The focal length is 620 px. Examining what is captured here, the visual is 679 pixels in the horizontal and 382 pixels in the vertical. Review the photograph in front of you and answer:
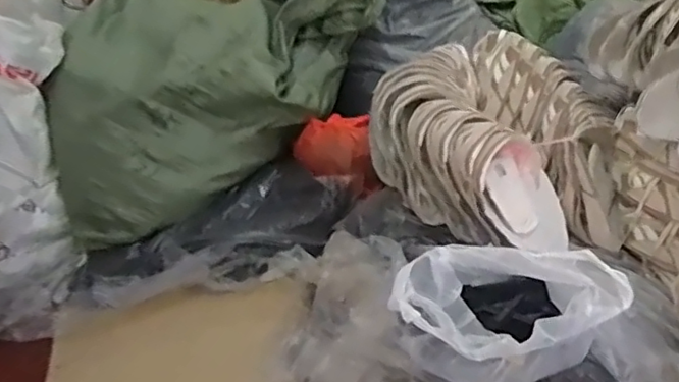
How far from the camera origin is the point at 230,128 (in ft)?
4.042

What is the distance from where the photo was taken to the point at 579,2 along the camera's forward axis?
1561 mm

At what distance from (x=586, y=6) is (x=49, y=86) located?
1.191m

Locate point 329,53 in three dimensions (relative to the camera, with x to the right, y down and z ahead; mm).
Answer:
(-12, -282, 1321)

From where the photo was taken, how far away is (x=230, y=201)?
122.0cm

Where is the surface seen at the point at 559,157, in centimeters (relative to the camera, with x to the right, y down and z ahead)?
(38.2, -5.9, 103.9)

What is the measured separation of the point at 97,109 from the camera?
120.9 cm

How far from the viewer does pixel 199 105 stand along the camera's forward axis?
121.7 centimetres

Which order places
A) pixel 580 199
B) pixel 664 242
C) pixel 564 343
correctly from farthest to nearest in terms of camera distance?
pixel 580 199 → pixel 664 242 → pixel 564 343

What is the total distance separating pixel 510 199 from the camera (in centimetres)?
100.3

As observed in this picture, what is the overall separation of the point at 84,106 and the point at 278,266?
0.441 m

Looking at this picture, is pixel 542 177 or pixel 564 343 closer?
pixel 564 343

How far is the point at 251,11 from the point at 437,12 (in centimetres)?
45.7

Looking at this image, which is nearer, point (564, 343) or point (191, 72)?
point (564, 343)

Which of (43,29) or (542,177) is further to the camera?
(43,29)

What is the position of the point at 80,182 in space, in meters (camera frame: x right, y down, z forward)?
(-0.443, -0.012, 1.195)

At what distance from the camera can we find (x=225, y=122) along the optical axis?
122.9cm

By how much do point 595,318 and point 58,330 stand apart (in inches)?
36.85

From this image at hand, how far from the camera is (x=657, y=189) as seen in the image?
91.1 cm

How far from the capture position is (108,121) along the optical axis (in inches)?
46.87

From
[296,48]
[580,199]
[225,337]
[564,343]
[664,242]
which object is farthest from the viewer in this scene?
[296,48]

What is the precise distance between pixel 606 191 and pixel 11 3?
1.045 m

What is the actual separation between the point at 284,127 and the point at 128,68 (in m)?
0.302
